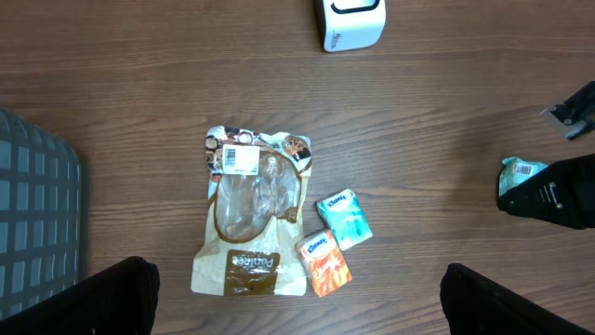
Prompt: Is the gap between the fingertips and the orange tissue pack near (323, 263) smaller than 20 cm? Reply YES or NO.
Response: NO.

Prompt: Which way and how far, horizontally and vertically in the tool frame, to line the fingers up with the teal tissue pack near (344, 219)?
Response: Right by 6.2 cm / down by 17.2 cm.

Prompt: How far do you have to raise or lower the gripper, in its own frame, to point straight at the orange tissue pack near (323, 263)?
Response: Down by 21.7 cm.

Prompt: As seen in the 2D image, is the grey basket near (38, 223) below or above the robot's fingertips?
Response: Above.

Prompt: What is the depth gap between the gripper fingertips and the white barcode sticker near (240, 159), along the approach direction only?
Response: 30.2 cm.

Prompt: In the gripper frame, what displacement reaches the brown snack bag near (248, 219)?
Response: Left by 6.8 cm / down by 17.0 cm / forward by 26.7 cm.

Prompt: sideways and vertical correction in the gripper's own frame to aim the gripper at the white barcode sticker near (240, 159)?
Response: Left by 8.0 cm / down by 9.7 cm.

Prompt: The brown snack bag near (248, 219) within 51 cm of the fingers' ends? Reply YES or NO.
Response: YES.

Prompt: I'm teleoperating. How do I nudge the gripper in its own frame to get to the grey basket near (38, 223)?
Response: Left by 26.1 cm / down by 10.9 cm / forward by 17.3 cm.

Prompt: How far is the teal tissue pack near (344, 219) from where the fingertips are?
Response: 32.5 cm.

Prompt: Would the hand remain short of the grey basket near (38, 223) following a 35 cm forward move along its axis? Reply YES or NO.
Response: NO.

